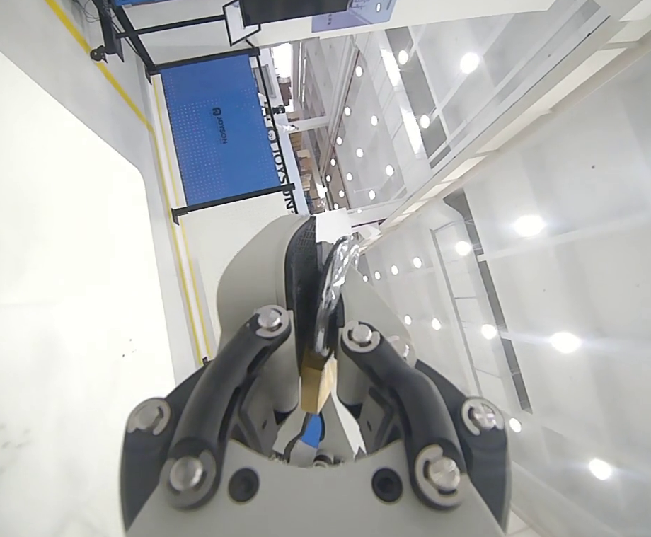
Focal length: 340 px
Pixel <173, 98> and pixel <640, 187>: which of them is farther from the lens? Answer in a sentence.
Answer:
Pixel <640, 187> is the farther one.
Farther one, pixel <520, 384> or pixel <59, 82>? Answer in a sentence.
Answer:
It's pixel <520, 384>.
Is pixel <134, 78> farther from the camera than pixel <345, 189>?
Answer:
no
depth from camera for pixel <596, 393>
Measure in feet. Tell me briefly.
Answer:
Around 21.4 feet.
Distance, pixel <596, 393> to pixel <640, 187>? Measure in feet. Tell me briefly.
Answer:
About 13.1 feet.
How long would a straight line from pixel <520, 384> to pixel <345, 189> be? Measure in feet. Answer in a sentence.
Answer:
The distance is about 23.7 feet.
I need the actual distance from pixel <59, 82> to pixel <134, 78>, not the on-screen one. Measure in feet. Answer in a sentence.
Answer:
My estimate is 4.0 feet.
